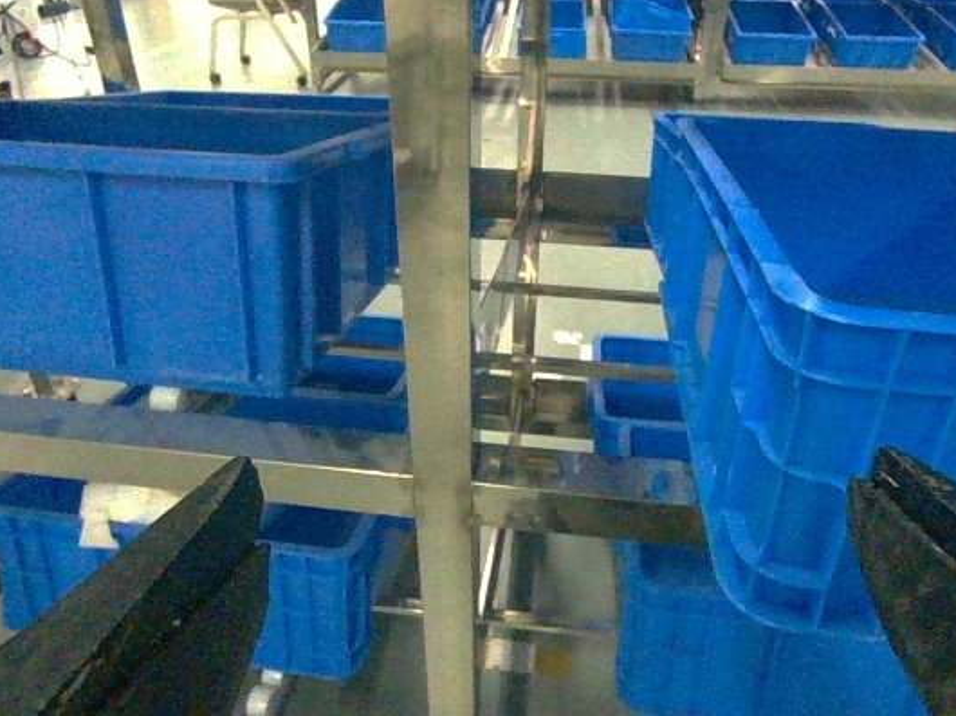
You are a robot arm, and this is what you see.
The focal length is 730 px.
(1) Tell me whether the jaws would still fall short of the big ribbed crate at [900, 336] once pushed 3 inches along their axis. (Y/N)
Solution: Y
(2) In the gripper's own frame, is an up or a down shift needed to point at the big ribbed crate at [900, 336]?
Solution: down
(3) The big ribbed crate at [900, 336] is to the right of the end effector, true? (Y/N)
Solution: Y
